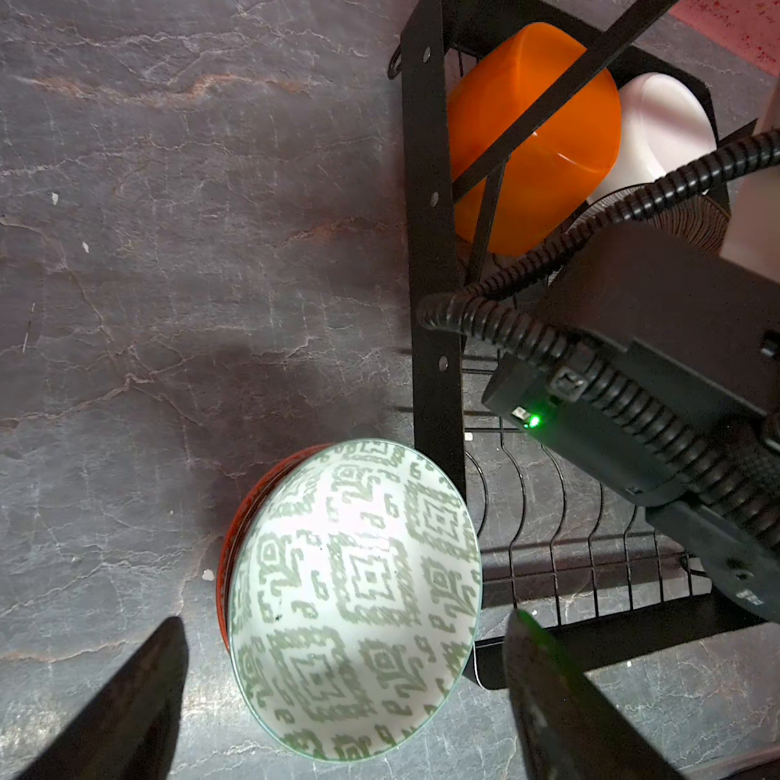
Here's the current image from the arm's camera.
how far ahead along the gripper direction is the plain orange rounded-square bowl at 561,164
I need it in mm. 208 mm.
how far ahead along the gripper direction is the white bowl at 357,570
I need it in mm. 89 mm.
Along the gripper frame's vertical axis, how far is the plain orange rounded-square bowl at 561,164 from where the gripper points? I need it in mm. Up by 82 mm.
How far should you strafe to line up with the plain orange rounded-square bowl at 561,164? I need it in mm. Right by 120 mm.
